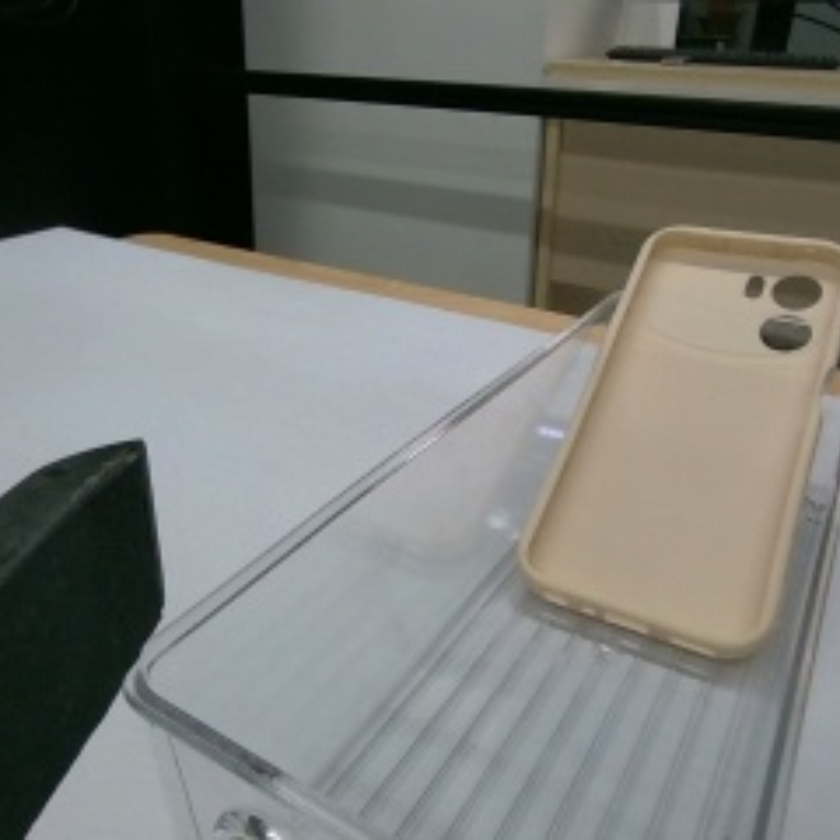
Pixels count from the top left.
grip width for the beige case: 7.7 cm.
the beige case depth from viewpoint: 24.3 cm.
